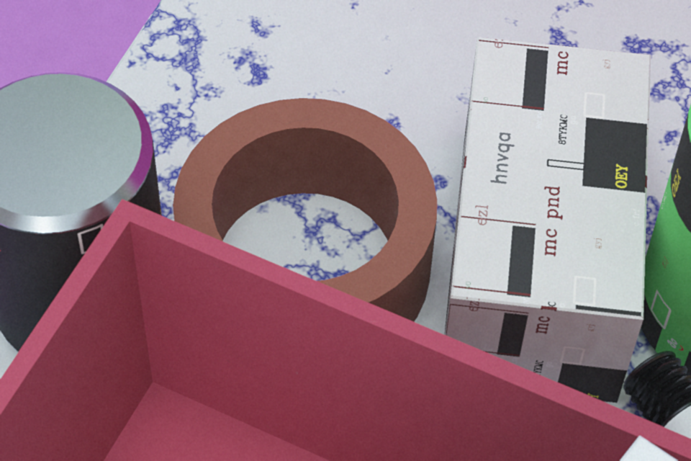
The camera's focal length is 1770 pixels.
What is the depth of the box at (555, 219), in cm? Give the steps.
Physical size: about 7.3 cm
Edges: (457, 210), (645, 229)
Size in the image = sqrt((645 - 457)^2 + (229 - 210)^2) = 189 px
Depth = focal length * physical size / size in the image = 1770 * 7.3 / 189 = 68.4 cm
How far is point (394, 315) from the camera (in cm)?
60.7
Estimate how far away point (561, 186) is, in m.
0.703
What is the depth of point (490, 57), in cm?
73.9
